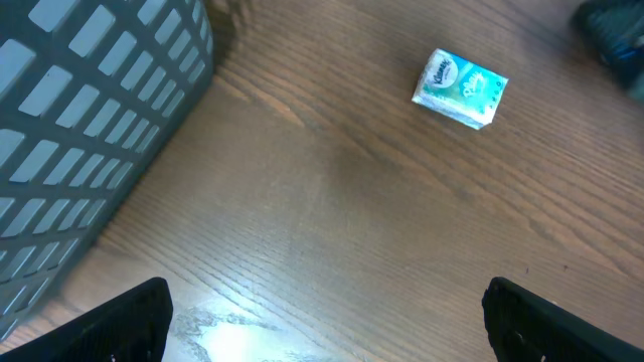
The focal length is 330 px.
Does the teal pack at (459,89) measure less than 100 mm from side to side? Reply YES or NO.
YES
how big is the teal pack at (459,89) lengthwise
75 mm
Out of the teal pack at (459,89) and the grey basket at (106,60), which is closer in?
the grey basket
